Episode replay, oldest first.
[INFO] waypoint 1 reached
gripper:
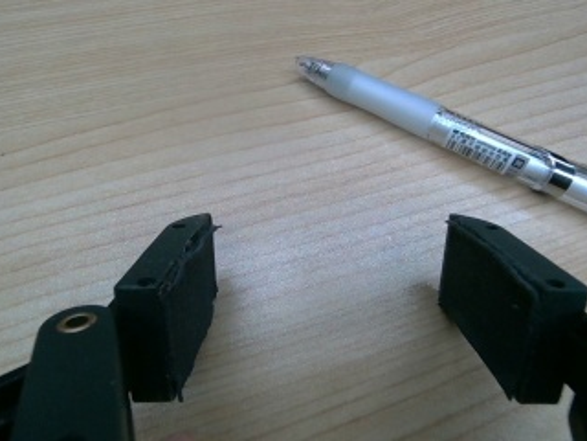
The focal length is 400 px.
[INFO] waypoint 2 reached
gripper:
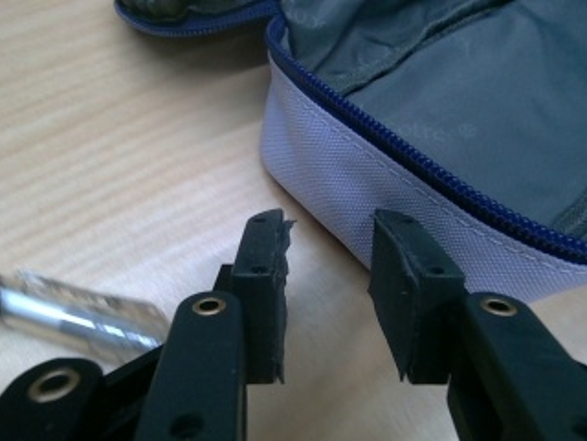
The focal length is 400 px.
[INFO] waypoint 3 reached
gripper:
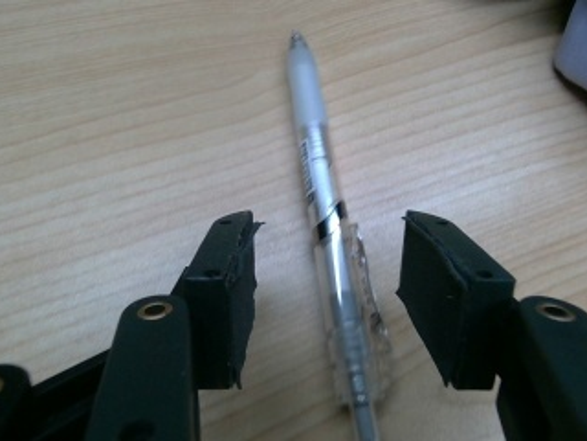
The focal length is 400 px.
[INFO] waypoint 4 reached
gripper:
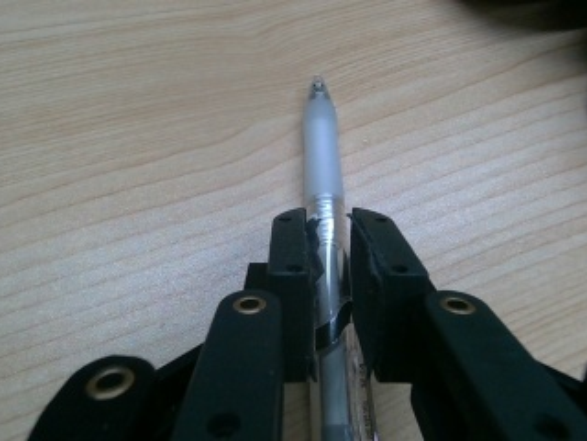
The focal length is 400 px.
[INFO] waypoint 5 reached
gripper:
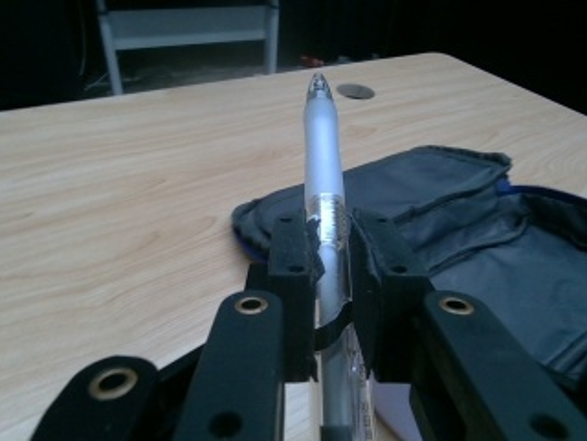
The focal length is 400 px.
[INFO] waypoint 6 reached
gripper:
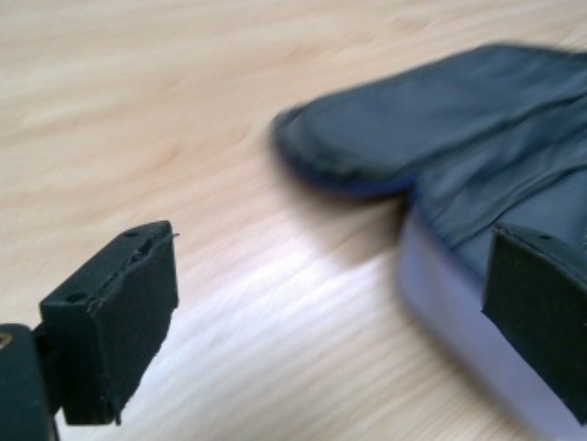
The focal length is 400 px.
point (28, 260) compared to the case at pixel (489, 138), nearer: Point (28, 260).
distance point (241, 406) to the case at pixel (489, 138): 7 in.
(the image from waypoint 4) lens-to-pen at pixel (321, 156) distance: 5 in.
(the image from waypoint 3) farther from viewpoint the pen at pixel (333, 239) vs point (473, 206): Point (473, 206).
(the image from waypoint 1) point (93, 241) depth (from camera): 5 in.
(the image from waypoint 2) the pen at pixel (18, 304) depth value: 4 in.
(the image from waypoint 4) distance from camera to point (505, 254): 5 in.
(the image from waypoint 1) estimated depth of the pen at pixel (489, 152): 5 in.
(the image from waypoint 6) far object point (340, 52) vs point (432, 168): Point (340, 52).
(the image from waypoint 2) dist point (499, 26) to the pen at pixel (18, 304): 8 in.
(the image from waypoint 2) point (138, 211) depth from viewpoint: 5 in.
